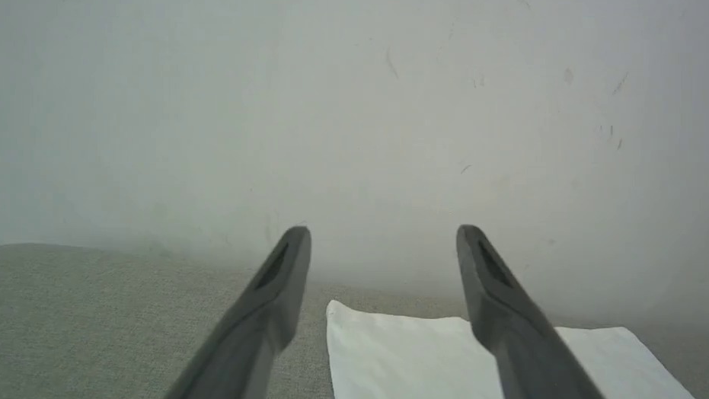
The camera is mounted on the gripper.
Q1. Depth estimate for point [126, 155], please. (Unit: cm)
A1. About 49.7 cm from the camera.

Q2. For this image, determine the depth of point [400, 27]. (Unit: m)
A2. About 0.388 m from the camera.

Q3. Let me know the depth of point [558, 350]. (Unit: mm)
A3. 62 mm.

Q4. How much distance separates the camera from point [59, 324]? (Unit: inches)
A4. Around 12.1 in.

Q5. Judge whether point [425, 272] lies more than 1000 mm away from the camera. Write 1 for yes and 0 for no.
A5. 0

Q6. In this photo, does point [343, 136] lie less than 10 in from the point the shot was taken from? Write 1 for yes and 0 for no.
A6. 0

